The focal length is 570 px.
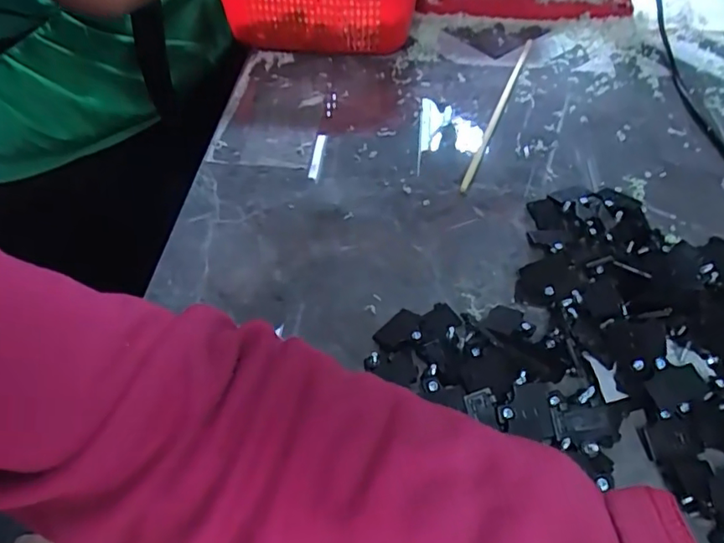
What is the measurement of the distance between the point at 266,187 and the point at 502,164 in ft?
0.501

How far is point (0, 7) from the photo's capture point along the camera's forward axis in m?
0.397

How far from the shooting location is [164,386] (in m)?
0.185

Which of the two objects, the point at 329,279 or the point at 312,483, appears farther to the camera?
the point at 329,279

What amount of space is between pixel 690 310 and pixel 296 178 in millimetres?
236

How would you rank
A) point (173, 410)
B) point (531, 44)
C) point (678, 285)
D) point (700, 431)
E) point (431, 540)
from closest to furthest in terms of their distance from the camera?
point (431, 540) < point (173, 410) < point (700, 431) < point (678, 285) < point (531, 44)

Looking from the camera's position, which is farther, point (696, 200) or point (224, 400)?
point (696, 200)

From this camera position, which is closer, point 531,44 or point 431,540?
point 431,540

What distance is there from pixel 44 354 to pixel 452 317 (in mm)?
190

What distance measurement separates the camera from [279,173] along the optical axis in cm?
37.1

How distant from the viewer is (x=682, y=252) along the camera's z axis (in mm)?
298

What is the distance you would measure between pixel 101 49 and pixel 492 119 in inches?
12.47

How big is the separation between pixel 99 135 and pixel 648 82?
1.448ft

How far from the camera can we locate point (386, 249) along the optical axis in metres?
0.331

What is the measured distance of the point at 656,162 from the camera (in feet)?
1.239

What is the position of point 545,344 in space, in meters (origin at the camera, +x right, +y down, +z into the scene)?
(0.084, 0.034, 0.265)

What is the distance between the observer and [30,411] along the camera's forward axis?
16.8cm

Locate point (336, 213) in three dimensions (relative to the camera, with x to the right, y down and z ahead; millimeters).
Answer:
(-15, -35, 346)

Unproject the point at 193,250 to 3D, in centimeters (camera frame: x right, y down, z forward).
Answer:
(-9.8, -1.2, 33.1)

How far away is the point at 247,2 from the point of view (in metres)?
0.422

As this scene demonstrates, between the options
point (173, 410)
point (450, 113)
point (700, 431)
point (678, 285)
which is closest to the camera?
point (173, 410)

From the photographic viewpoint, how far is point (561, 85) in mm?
433

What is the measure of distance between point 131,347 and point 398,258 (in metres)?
0.172
